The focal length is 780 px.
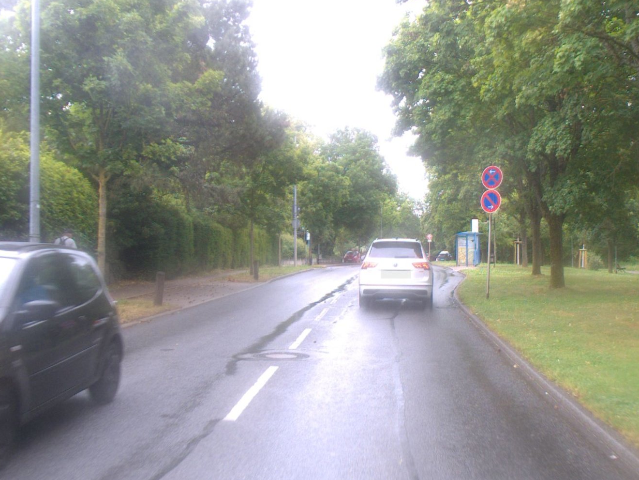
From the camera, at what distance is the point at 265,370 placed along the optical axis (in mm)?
9356

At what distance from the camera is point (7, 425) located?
18.3 feet

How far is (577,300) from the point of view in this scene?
1796cm

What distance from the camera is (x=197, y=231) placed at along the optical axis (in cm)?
3356

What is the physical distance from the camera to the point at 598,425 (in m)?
6.42

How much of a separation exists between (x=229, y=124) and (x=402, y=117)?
19.5 feet

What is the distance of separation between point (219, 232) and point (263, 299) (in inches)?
662

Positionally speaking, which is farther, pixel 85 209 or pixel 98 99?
pixel 85 209

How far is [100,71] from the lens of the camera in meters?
15.7

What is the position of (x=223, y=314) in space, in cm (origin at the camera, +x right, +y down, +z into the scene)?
(-199, 148, 1634)

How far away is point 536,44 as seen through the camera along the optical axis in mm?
11209

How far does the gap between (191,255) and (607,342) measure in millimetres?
23365

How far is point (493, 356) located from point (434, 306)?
25.0 feet

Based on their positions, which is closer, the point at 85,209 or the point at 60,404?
the point at 60,404

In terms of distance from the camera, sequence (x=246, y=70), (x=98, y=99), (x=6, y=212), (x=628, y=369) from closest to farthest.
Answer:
(x=628, y=369), (x=98, y=99), (x=6, y=212), (x=246, y=70)

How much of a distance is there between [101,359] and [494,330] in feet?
26.1

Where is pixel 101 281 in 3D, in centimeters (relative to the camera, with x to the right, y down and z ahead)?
(-206, 37, 754)

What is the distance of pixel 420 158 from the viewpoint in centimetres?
2559

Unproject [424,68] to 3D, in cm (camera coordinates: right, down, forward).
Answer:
(349, -540, 2565)

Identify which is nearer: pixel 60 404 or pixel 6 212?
pixel 60 404

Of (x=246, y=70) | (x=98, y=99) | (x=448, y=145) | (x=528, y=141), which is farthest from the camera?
(x=448, y=145)

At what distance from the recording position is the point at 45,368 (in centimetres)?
582

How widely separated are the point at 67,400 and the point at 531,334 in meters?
7.67
